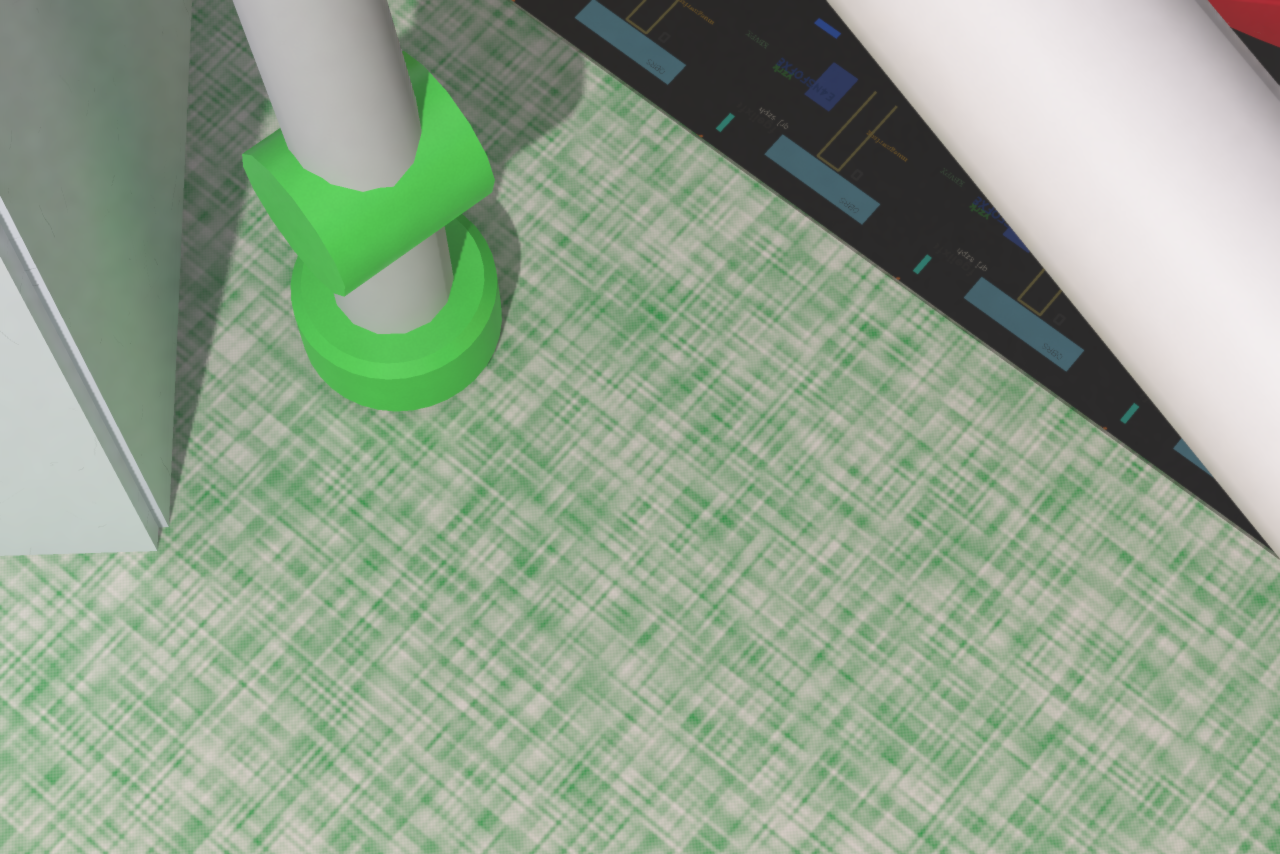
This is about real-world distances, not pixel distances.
Tell me the distance between the point at (42, 369) and the point at (657, 657). -> I'd say 0.231m.
Tell me the distance from the camera to the point at (408, 371). -> Somewhere near 0.852m.
What's the range from the camera to the point at (868, 695)? -> Estimated at 0.841m.
Estimate the camera's range to the point at (657, 657). -> Its depth is about 0.847m.
